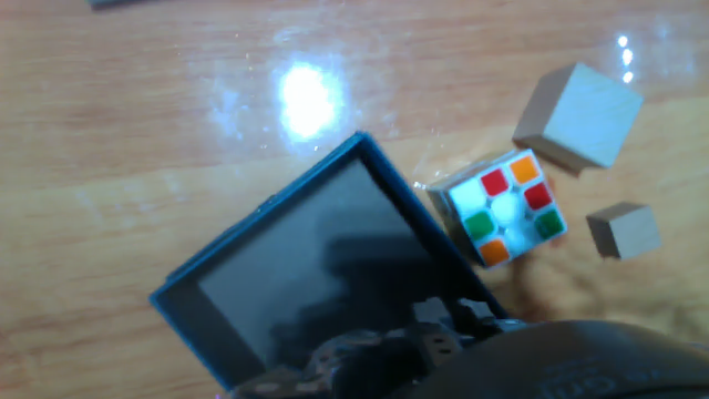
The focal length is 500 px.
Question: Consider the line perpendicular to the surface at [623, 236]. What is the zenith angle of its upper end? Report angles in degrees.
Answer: 5

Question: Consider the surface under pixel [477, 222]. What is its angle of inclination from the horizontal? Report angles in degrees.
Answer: 2

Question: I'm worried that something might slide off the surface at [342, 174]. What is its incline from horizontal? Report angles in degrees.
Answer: 1

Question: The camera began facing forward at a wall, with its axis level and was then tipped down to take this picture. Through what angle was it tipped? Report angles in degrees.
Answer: 85

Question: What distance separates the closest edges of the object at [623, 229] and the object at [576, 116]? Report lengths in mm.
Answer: 35

